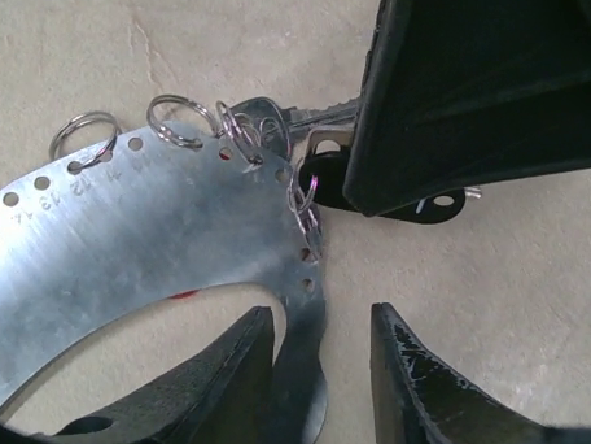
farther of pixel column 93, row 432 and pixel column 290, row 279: pixel column 290, row 279
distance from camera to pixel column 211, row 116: 19.2 cm
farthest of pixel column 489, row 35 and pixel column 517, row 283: pixel column 517, row 283
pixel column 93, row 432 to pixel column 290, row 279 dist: 11.2 cm
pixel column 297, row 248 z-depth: 18.1 cm
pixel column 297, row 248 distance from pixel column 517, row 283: 7.6 cm
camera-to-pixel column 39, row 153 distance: 18.5 cm
